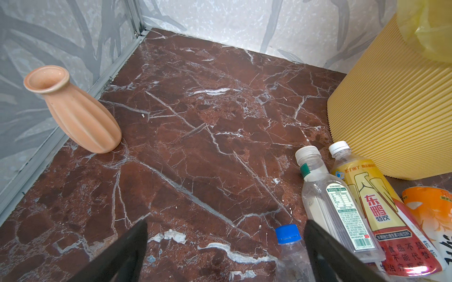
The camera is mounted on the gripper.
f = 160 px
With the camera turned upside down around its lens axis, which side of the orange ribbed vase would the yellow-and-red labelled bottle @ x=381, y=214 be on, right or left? left
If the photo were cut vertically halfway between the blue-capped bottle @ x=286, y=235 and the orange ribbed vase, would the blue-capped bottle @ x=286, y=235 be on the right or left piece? right
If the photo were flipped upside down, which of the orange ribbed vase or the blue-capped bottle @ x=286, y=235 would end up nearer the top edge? the blue-capped bottle
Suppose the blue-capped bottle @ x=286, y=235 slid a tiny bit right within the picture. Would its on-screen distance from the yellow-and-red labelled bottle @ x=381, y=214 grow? no
